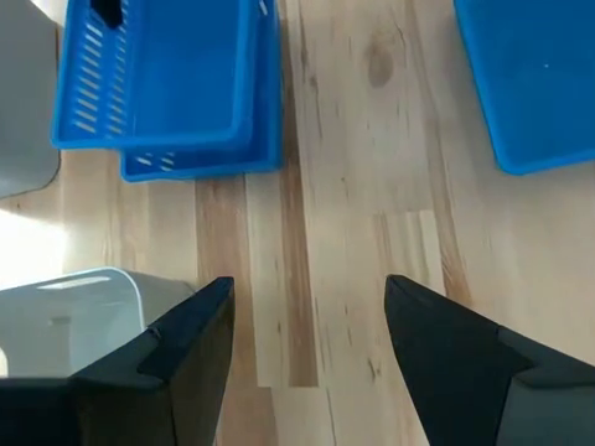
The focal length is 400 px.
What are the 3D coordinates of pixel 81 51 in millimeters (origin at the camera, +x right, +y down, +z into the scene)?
(-143, -113, 257)

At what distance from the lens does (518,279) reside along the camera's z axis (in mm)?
247

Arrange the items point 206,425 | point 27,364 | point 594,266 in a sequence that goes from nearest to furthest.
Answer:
1. point 206,425
2. point 594,266
3. point 27,364

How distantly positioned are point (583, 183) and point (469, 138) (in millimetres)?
70

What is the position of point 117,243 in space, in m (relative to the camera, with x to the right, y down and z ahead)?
(-0.151, 0.017, 0.328)

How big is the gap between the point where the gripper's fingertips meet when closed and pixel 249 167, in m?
0.165

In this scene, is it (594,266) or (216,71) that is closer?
(594,266)

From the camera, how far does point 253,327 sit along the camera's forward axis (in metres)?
0.287

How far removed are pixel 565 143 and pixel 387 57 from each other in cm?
12.7

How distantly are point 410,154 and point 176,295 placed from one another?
7.37 inches

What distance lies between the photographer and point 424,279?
0.858ft

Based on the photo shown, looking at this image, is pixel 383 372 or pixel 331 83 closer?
pixel 383 372

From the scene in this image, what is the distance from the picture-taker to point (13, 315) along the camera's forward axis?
276mm

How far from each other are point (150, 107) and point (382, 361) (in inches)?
9.79

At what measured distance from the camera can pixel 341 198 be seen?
28.3 centimetres

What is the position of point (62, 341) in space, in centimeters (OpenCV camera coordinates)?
(-19.2, 9.7, 31.6)

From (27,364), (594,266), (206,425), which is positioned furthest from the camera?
(27,364)

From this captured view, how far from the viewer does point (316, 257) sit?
28.2cm

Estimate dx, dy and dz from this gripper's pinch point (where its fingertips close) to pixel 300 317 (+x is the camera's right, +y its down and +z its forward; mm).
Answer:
(-3, 46, 169)

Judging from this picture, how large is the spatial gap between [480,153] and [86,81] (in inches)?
10.32

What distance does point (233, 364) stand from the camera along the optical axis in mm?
287

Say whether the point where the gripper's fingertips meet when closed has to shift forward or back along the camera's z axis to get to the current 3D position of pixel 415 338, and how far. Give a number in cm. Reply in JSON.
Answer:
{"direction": "back", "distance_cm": 2.1}

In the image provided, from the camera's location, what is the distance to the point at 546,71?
26.0 centimetres

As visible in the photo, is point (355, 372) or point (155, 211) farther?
point (155, 211)

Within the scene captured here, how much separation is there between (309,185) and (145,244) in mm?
143

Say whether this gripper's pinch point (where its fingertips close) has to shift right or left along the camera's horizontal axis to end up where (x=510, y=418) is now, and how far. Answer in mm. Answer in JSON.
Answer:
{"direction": "right", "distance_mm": 27}

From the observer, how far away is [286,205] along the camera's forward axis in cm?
29.3
